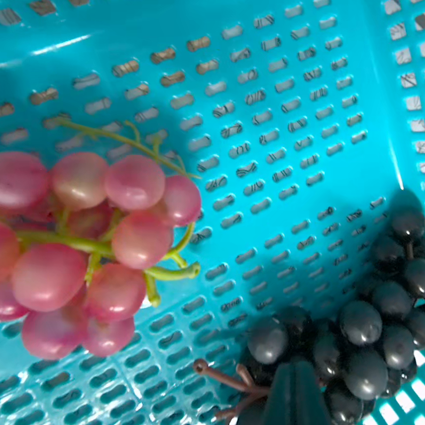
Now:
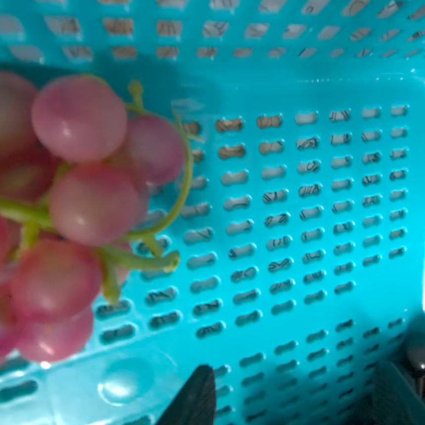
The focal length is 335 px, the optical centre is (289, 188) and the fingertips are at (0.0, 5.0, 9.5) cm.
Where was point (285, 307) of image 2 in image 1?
[262, 206]
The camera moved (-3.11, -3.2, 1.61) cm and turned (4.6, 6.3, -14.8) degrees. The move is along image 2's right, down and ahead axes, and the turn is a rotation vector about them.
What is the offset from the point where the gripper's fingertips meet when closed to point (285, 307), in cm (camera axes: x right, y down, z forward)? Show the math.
In image 1: (262, 206)
Lens distortion: small, but non-square pixels can throw off triangulation
Depth ~ 14.2 cm
Right of the camera ~ -0.2 cm
Down from the camera ~ 4.7 cm
Offset = (right, down, depth) - fingertips = (-0.2, 4.7, 14.2) - (0.0, 5.0, 9.5) = (-0.2, -0.3, 4.7) cm
Between the fingers? no
